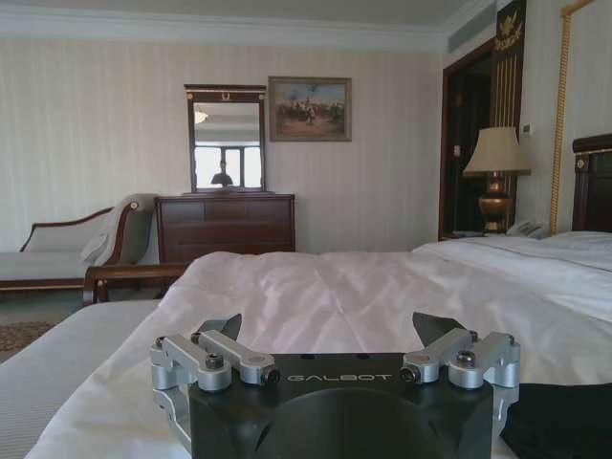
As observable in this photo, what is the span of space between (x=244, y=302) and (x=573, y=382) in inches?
28.67

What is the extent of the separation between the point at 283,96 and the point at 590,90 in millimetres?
2422

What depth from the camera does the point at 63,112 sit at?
337.6cm

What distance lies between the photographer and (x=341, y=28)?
3.632m

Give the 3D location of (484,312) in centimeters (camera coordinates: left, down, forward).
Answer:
(-43.3, 19.1, 92.1)

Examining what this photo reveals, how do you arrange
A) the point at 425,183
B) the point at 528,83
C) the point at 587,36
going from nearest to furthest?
the point at 587,36 → the point at 528,83 → the point at 425,183

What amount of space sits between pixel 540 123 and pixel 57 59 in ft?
12.974

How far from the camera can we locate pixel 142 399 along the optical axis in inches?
20.35

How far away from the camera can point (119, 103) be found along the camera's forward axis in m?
3.433

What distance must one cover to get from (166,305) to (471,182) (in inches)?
136.31

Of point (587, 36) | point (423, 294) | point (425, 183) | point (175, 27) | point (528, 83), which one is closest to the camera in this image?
point (423, 294)

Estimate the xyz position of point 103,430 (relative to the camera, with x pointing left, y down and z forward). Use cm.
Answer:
(23.8, 22.9, 43.7)

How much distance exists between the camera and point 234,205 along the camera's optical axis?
126.12 inches

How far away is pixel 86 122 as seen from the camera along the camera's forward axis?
341.2cm

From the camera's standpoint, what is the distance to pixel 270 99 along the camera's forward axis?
11.830ft

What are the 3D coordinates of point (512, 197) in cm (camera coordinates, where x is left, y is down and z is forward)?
(-151.8, -27.6, 279.0)

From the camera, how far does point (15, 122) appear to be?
3.333m

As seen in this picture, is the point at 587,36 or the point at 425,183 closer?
the point at 587,36

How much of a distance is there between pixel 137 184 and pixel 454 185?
10.118 feet

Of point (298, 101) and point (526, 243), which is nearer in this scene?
point (526, 243)

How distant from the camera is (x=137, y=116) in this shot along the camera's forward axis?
346.7 cm

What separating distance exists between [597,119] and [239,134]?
2732 mm

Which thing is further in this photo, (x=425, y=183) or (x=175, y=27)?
(x=425, y=183)
